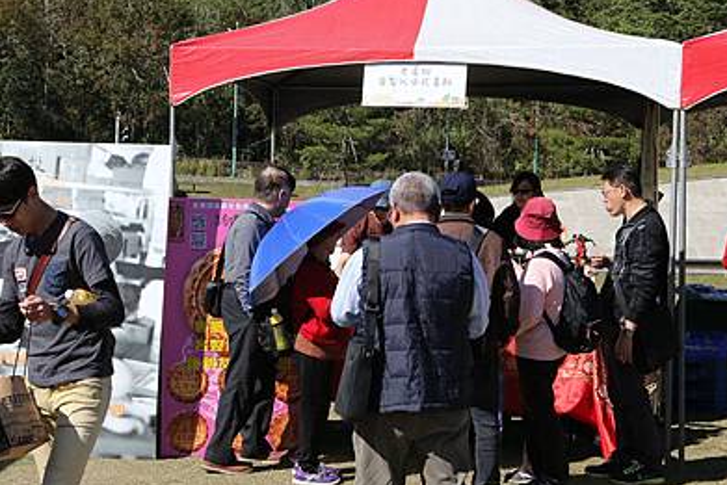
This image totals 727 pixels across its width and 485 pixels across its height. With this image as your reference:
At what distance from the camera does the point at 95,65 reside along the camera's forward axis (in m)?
51.9

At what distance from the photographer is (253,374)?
7307mm

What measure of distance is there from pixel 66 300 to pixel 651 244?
3738 millimetres

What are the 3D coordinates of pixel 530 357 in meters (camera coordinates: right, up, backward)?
(0.90, -0.62, -6.91)

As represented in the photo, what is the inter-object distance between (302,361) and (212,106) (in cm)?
4516

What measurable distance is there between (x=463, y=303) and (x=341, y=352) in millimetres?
2258

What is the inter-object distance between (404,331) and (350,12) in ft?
14.6

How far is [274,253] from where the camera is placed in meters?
6.74

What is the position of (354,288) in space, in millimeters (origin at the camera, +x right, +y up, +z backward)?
(-36, -180, -4902)

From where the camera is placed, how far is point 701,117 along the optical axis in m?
49.1

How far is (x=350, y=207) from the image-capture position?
6619mm

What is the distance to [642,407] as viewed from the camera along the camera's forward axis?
24.1 feet

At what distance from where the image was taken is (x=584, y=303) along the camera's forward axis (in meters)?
6.95

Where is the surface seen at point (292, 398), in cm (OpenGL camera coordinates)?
(-43, -94, -762)

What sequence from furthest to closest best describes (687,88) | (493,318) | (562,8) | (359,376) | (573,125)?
1. (562,8)
2. (573,125)
3. (687,88)
4. (493,318)
5. (359,376)

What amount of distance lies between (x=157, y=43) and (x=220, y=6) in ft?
24.4

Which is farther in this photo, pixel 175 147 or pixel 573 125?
pixel 573 125

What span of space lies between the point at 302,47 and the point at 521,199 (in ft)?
5.94

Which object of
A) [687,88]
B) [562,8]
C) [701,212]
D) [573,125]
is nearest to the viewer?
[687,88]

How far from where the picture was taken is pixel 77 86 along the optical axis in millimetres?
52053

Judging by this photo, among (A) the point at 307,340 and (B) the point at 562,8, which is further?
(B) the point at 562,8

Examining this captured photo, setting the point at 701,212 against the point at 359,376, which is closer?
the point at 359,376

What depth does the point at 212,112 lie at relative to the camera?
51552mm
